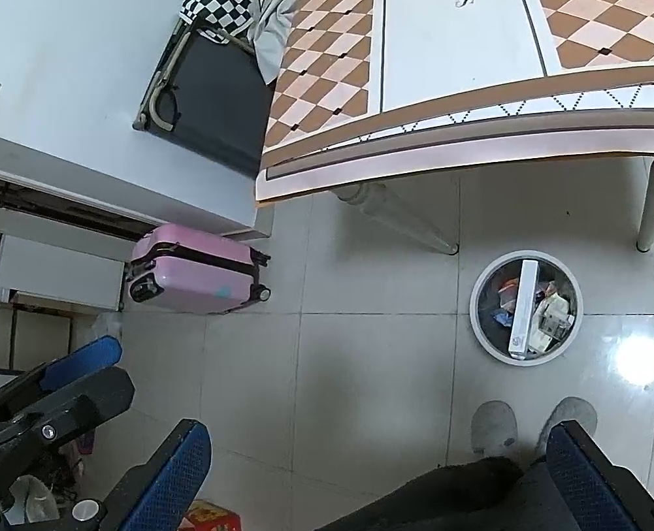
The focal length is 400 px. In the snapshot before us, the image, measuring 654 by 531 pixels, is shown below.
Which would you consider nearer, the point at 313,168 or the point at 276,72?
the point at 313,168

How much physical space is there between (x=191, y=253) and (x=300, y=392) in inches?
24.03

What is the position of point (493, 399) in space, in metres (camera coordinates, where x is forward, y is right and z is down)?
(0.967, 0.441, 0.355)

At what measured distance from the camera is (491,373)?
0.99 metres

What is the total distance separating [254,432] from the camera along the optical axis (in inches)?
56.62

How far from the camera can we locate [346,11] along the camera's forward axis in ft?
2.13

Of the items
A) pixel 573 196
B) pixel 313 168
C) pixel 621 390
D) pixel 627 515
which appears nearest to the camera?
pixel 627 515

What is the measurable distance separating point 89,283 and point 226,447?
4.587 ft

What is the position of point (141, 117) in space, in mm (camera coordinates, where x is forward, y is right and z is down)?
(1150, -610, -488)

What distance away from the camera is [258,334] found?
1527mm

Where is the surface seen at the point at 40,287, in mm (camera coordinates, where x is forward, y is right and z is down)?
(1904, -1672, 76)

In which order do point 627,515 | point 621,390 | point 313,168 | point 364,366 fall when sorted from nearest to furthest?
point 627,515
point 313,168
point 621,390
point 364,366

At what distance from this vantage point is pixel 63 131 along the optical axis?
983 millimetres

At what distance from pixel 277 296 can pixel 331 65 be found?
3.285ft

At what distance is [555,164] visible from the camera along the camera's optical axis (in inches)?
39.23

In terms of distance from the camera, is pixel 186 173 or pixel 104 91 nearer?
pixel 104 91

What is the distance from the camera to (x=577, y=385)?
33.08 inches

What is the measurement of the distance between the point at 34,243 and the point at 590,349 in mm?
2586

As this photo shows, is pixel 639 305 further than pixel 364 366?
No

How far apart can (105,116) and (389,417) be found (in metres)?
1.30

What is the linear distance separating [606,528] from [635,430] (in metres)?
0.99

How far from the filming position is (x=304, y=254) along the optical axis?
1468 mm

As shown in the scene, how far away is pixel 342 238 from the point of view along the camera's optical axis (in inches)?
54.56
